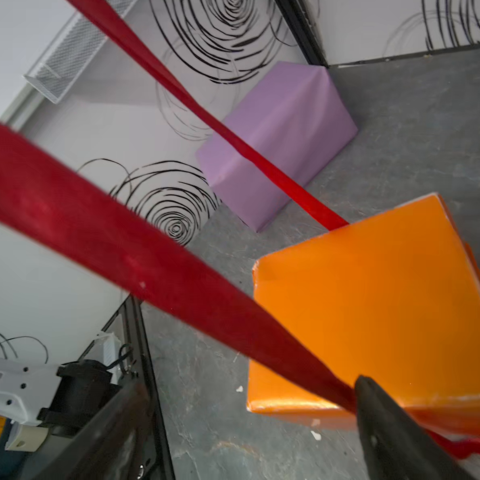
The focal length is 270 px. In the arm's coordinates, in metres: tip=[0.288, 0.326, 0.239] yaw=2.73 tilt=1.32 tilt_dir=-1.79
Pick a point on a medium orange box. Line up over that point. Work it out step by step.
Medium orange box: pixel (375, 292)
Spot straight below the gripper: (416, 470)
Gap right in the picture: about 0.034 m (measured parallel to the ground, though from here the point appears left of the landing spot)
Gap up in the picture: about 0.085 m
Picture right, in the arm's axes = (cos(yaw), sin(yaw)) = (cos(2.73), sin(2.73)) = (-0.916, 0.400)
Picture up, in the arm's axes = (-sin(yaw), cos(yaw)) = (-0.400, -0.916)
Move = gap right * picture right + gap up * picture up = 0.034 * (-0.916, 0.400) + 0.085 * (-0.400, -0.916) = (-0.065, -0.064) m
New position = tip + move = (0.288, 0.326) + (-0.065, -0.064) = (0.223, 0.262) m
Distance to move = sqrt((-0.065)^2 + (-0.064)^2) = 0.091 m
Already lined up (within 0.02 m)? 0.091 >= 0.02, so no
